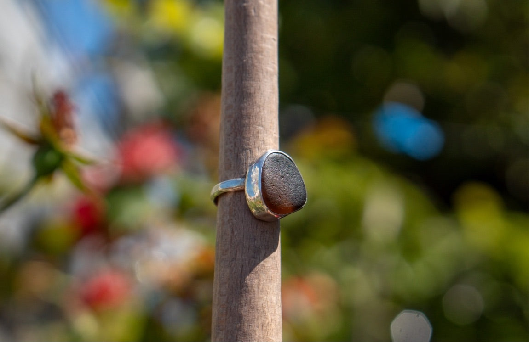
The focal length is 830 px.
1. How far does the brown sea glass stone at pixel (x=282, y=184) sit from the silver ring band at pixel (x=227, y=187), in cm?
1.3 centimetres
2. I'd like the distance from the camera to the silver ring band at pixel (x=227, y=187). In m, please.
0.195 metres
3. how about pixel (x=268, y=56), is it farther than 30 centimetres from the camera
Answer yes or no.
no
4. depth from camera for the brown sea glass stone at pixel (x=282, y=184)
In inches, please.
7.7 inches
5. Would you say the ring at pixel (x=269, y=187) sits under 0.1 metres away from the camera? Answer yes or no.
no
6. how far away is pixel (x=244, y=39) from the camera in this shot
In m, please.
0.205 metres
